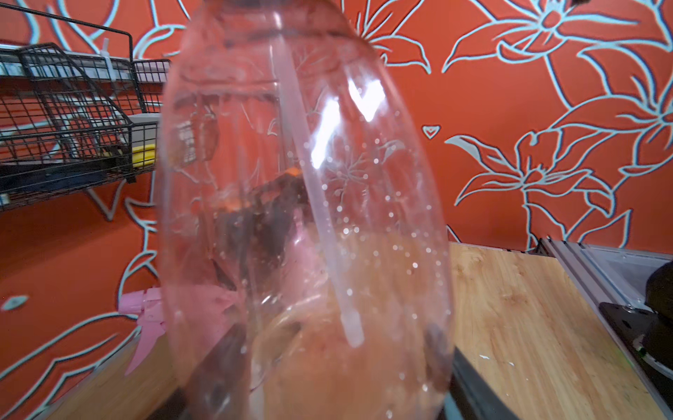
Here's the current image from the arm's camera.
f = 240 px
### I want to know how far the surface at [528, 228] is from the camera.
Roughly 0.613 meters.

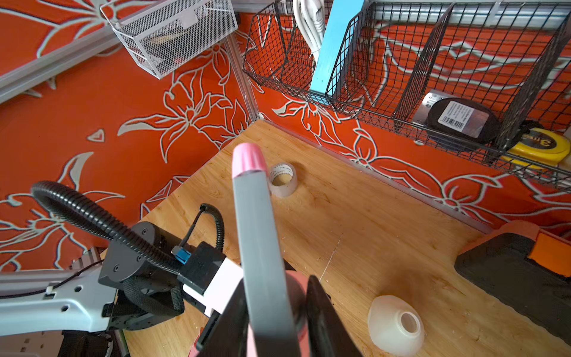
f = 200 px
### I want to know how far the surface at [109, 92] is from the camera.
Roughly 0.528 meters.

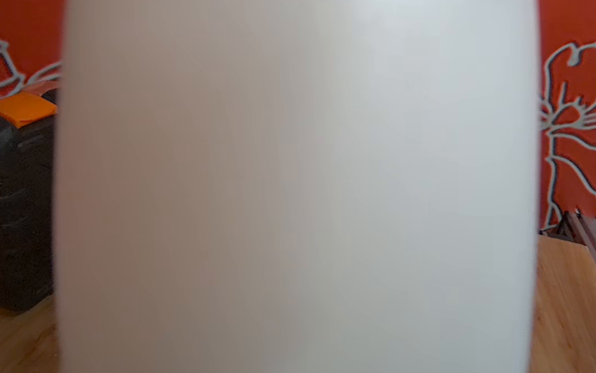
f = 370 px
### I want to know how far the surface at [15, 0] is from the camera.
Roughly 0.432 meters.

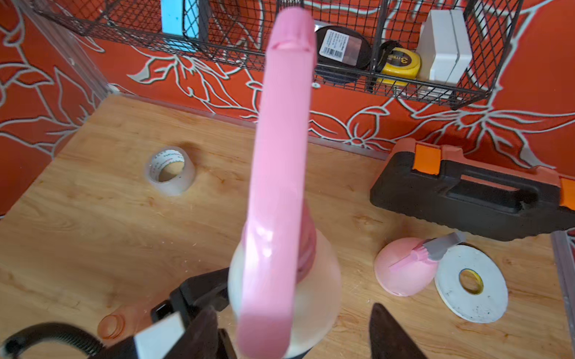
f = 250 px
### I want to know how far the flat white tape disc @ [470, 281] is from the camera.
Roughly 0.446 meters.

